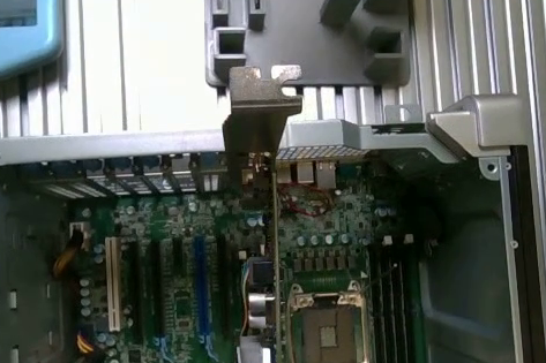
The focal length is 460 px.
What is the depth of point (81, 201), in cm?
42.9
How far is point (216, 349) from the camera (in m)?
0.424
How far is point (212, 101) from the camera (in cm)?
45.7
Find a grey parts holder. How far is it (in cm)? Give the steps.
Position in the image: (313, 8)
Endpoints: (206, 17), (408, 17)
Size in the image = 408 − 206 = 202 px
Actual size ≈ 20.7 cm
Depth = focal length × actual size ÷ size in the image = 460 × 20.7 ÷ 202 = 47.1 cm
